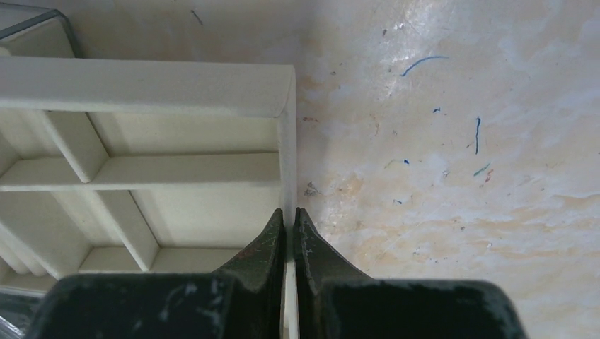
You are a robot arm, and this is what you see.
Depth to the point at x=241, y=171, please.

12.8cm

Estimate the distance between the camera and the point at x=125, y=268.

18.0cm

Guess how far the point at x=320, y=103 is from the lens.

16.0cm

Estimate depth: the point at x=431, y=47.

13.6cm

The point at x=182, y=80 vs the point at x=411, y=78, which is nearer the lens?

The point at x=182, y=80

